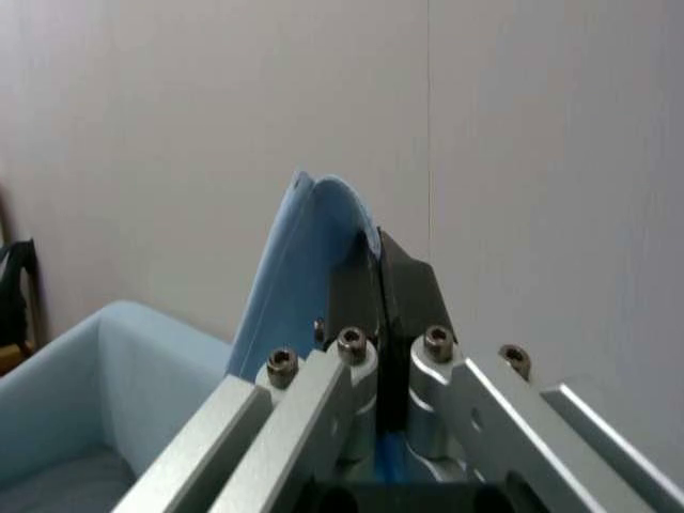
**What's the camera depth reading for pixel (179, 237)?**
about 99.7cm

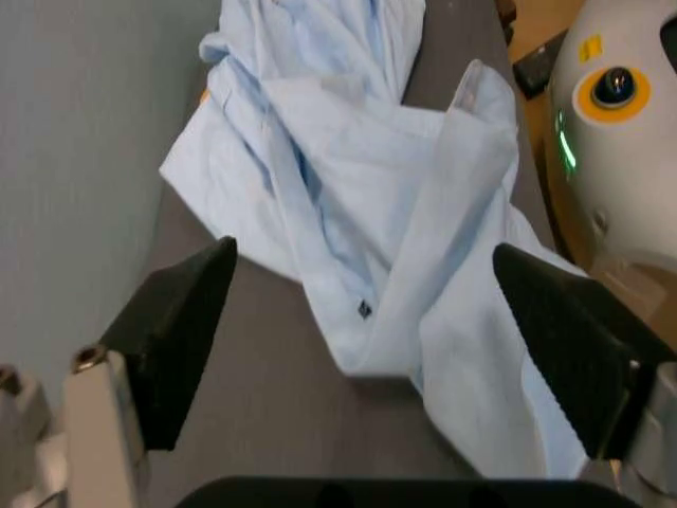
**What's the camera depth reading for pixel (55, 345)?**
about 47.0cm

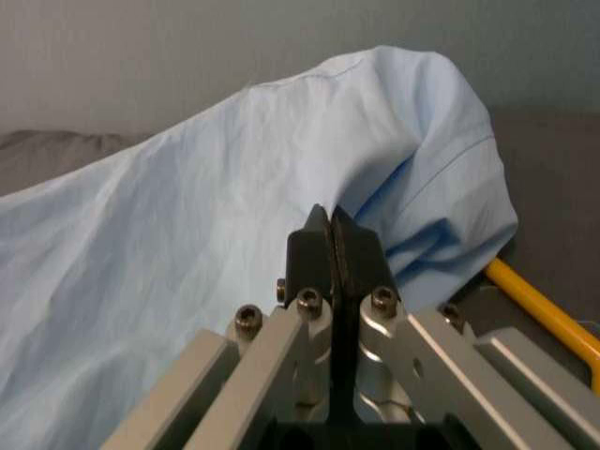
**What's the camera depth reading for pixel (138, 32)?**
about 47.5cm

